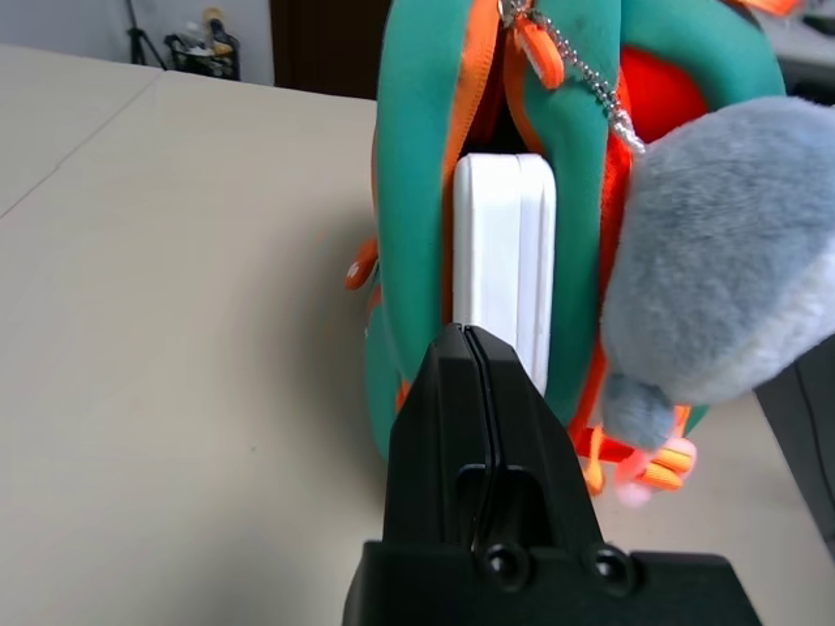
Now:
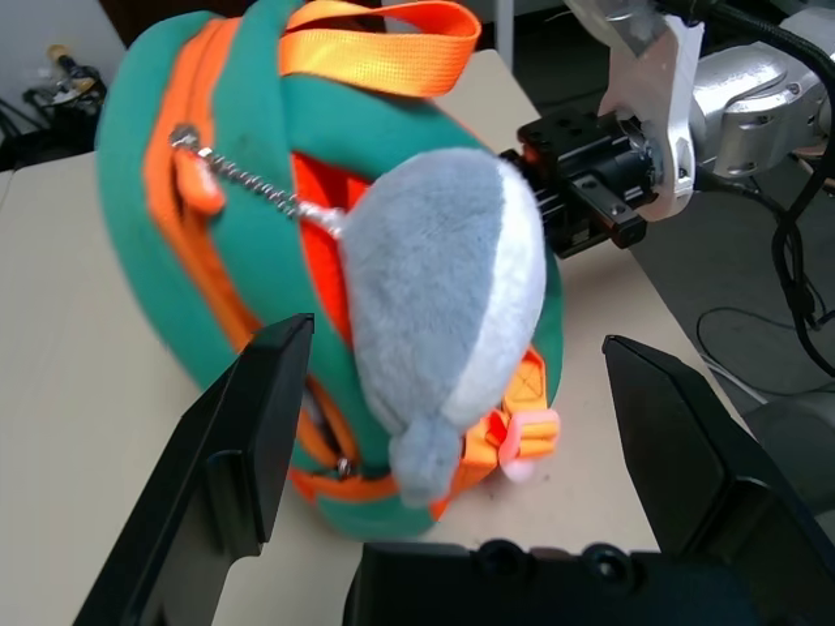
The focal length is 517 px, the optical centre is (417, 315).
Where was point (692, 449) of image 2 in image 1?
on the gripper
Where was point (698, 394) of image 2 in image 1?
on the gripper
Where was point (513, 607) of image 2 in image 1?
on the gripper
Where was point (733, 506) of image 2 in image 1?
on the gripper
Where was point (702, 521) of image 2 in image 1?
on the gripper
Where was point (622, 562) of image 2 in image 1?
on the gripper
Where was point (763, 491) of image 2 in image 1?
on the gripper
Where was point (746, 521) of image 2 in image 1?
on the gripper
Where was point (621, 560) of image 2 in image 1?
on the gripper
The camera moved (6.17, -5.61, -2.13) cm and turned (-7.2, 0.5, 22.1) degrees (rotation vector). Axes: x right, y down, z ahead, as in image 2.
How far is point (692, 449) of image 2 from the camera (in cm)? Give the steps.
Match in image 1: it moves with the camera, so can't triangulate
Depth by eye ≈ 8.7 cm
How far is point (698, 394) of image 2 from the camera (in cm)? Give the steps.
Match in image 1: it moves with the camera, so can't triangulate
Depth by eye ≈ 9.3 cm
